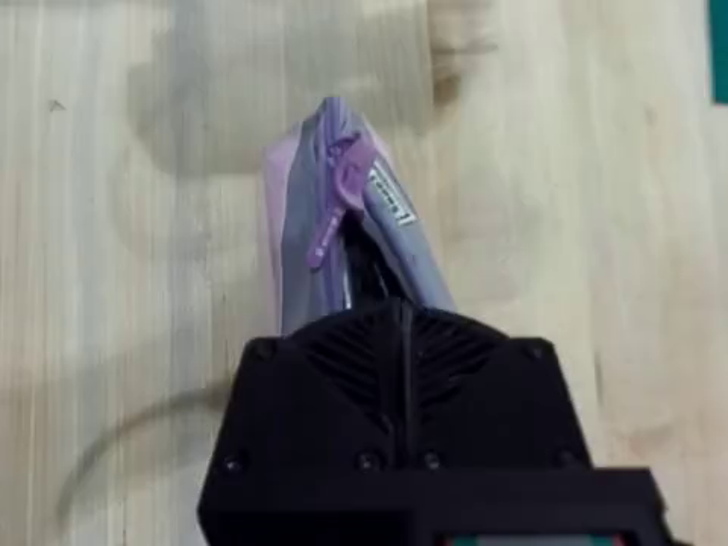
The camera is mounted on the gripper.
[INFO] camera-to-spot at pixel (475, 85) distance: 35.0 cm.
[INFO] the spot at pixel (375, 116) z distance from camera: 34.3 cm.
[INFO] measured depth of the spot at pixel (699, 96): 36.3 cm.
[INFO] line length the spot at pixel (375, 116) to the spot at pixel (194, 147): 11.0 cm.
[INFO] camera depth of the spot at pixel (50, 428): 30.7 cm.
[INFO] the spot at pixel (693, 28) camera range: 36.9 cm.
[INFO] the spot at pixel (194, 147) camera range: 33.2 cm.
